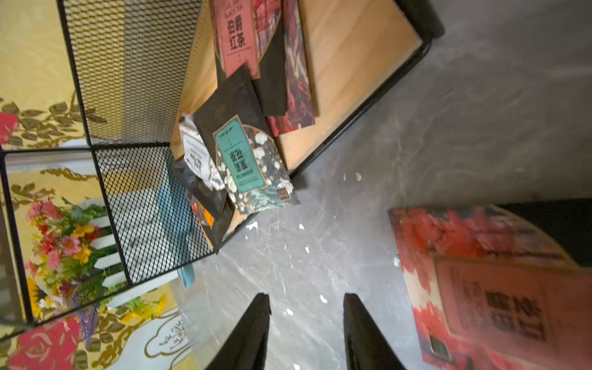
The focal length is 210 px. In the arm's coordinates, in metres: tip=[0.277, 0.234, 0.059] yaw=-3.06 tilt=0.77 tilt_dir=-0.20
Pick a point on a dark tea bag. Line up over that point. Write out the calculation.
Dark tea bag: at (229, 120)
Going straight down, the gripper lands at: (303, 304)
Error right in the picture ≈ -0.091 m
Error up in the picture ≈ 0.077 m
Picture right, in the arm's axes = (cos(yaw), sin(yaw)) = (cos(-3.06), sin(-3.06)) = (-0.997, -0.082)
Picture up, in the arm's axes = (-sin(yaw), cos(yaw)) = (0.082, -0.997)
Move = error right * picture right + error up * picture up = -0.091 * (-0.997, -0.082) + 0.077 * (0.082, -0.997) = (0.097, -0.069) m
New position = tip + move = (0.277, 0.234) + (0.097, -0.069) = (0.374, 0.165) m
Distance to move = sqrt(0.097^2 + (-0.069)^2) = 0.119 m
Lined up to begin with (within 0.02 m)? 0.119 >= 0.02, so no
